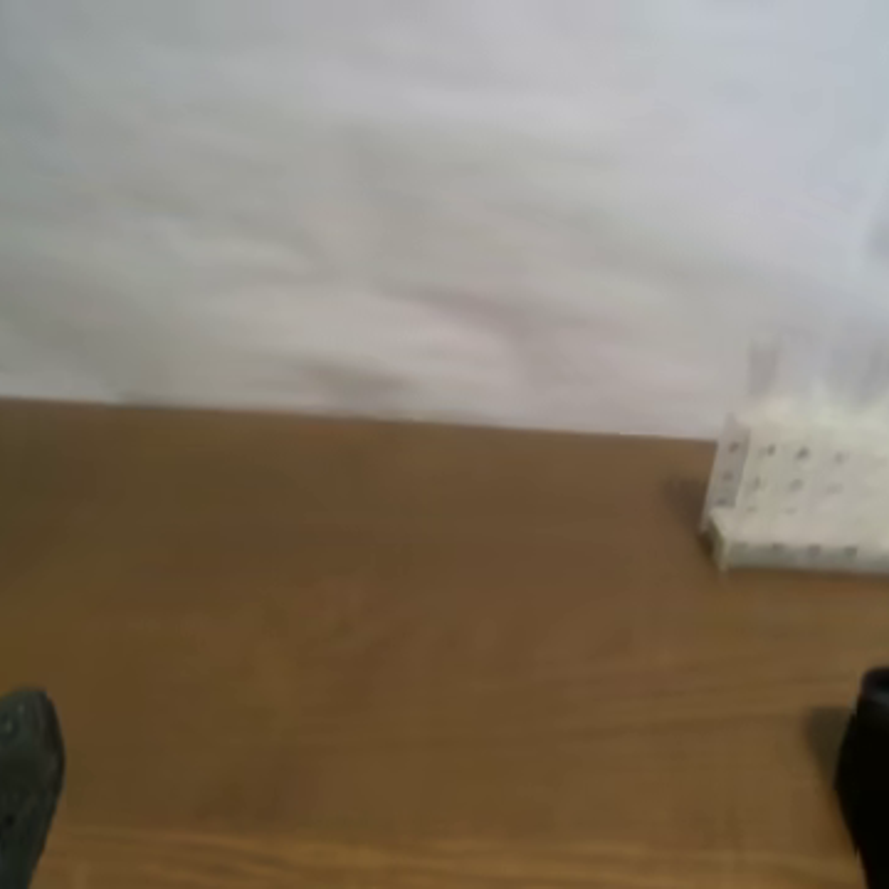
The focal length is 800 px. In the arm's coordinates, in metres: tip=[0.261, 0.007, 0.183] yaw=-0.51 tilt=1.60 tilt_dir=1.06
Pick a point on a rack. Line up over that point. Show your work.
Rack: at (877, 482)
Where the gripper would land: below the picture
Error right in the picture ≈ 0.238 m
Error up in the picture ≈ 0.324 m
Picture right, in the arm's axes = (cos(yaw), sin(yaw)) = (cos(-0.51), sin(-0.51)) = (0.873, -0.488)
Picture up, in the arm's axes = (-sin(yaw), cos(yaw)) = (0.488, 0.873)
Move = error right × picture right + error up × picture up = 0.238 × (0.873, -0.488) + 0.324 × (0.488, 0.873) = (0.366, 0.167) m
Goal = tip + move = (0.261, 0.007) + (0.366, 0.167) = (0.627, 0.174) m
Length of the move = √(0.366² + 0.167²) = 0.402 m
Lined up before the move (within 0.02 m)? 0.402 ≥ 0.02, so no
